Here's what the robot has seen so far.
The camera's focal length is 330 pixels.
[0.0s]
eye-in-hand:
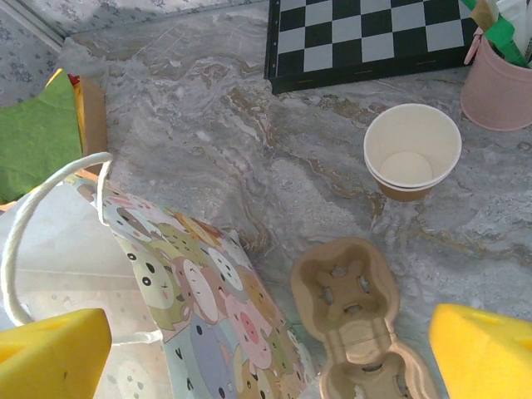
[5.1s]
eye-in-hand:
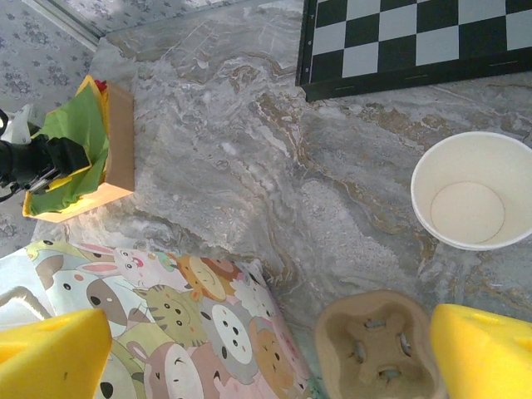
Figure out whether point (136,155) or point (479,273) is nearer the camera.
Point (479,273)
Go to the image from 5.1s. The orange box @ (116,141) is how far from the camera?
54.6 cm
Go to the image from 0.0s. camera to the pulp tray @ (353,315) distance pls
35.9 cm
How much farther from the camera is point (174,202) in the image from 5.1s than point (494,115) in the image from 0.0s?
14.0 cm
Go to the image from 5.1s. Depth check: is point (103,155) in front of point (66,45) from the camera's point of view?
Yes
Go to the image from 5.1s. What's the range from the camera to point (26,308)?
15.3 cm
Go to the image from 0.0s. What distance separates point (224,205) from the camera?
48.1 cm
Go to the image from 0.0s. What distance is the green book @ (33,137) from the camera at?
59.2 cm
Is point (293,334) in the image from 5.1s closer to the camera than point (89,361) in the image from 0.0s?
No
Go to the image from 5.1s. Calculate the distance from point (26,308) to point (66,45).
77.8 cm
